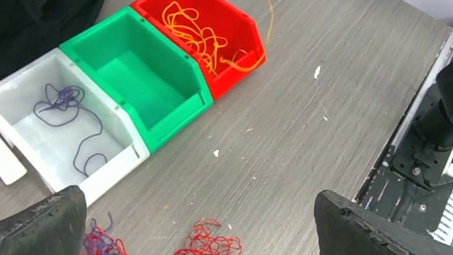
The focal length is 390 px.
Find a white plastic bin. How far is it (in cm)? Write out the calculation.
Pixel: (46, 144)
Endpoints: (18, 70), (115, 183)
Size in the image = sqrt((115 - 18)^2 + (183 - 70)^2) = 149 px
Physical size: about 18.5 cm
Distance from the camera = focal length * physical size / size in the image = 390 * 18.5 / 149 = 48.4 cm
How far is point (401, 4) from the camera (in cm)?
75.4
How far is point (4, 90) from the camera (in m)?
0.48
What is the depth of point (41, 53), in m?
0.56
